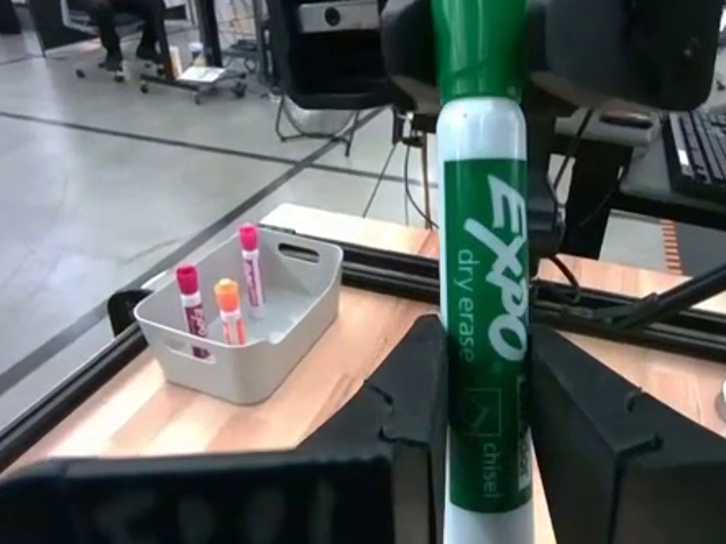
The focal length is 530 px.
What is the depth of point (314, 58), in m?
0.193
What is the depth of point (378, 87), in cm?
19.4
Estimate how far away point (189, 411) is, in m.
0.501
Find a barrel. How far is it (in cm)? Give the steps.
Pixel: (482, 304)
Opposite edges: (480, 97), (492, 513)
Span in the image = √((492 - 480)² + (513 - 97)²) = 416 px
True span ≈ 7.4 cm
Depth = focal length × true span / span in the image = 530 × 7.4 / 416 = 9.4 cm
